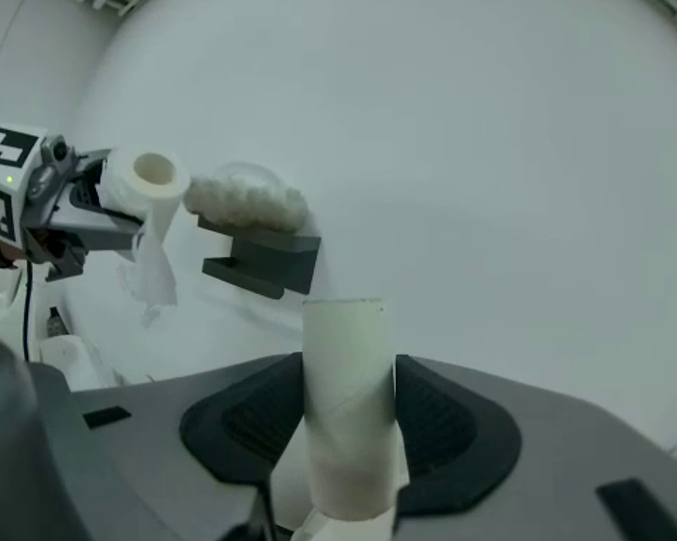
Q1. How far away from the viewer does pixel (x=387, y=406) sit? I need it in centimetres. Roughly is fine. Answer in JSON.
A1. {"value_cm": 10}

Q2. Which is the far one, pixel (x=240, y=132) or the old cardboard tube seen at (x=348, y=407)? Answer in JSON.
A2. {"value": "pixel (x=240, y=132)"}

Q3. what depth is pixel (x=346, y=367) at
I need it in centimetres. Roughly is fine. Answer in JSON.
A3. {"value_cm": 9}

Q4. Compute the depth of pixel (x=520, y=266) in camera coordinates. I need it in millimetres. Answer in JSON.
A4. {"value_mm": 257}

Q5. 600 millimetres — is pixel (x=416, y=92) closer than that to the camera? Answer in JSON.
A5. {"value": true}

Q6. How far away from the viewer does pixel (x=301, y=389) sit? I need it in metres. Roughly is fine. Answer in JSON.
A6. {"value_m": 0.10}

